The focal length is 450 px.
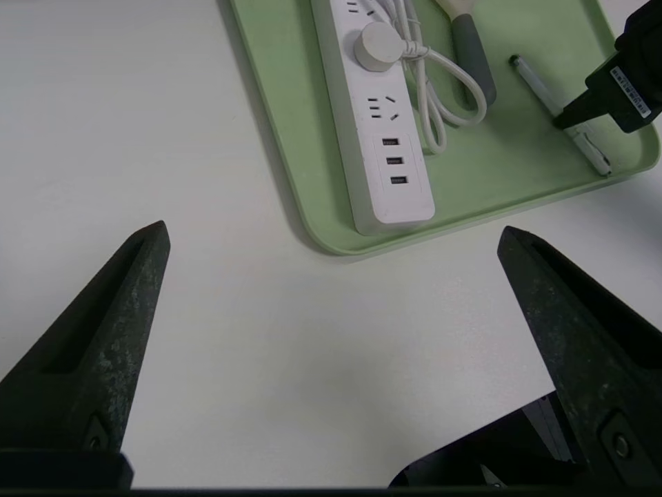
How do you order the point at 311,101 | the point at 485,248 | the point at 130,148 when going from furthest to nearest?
the point at 485,248, the point at 311,101, the point at 130,148

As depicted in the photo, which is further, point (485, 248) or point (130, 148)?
point (485, 248)

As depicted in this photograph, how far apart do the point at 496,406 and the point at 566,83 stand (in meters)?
0.309

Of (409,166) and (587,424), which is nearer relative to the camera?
(587,424)

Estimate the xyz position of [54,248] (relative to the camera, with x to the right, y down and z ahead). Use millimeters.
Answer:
(-161, 0, 245)

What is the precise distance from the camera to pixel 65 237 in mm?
248

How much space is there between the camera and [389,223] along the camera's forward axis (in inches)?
11.57

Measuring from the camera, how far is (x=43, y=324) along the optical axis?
0.234 meters

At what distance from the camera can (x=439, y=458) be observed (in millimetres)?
305

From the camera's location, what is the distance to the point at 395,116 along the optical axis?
0.315 metres

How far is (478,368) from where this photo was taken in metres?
0.332

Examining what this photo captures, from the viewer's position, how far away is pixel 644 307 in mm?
410

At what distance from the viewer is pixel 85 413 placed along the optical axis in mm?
69

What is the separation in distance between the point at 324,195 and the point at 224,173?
71 millimetres

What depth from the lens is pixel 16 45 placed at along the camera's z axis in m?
0.262

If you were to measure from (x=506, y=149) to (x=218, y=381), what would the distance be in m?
0.299

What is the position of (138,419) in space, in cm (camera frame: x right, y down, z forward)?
(-10.9, 9.6, 24.2)

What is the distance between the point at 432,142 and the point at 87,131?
24.2cm

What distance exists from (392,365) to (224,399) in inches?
4.53

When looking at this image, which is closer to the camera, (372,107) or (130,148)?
(130,148)

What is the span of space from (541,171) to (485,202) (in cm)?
7.3

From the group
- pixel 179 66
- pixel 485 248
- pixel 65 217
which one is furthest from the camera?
pixel 485 248

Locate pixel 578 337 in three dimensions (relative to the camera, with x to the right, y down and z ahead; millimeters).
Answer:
(50, 18, 93)
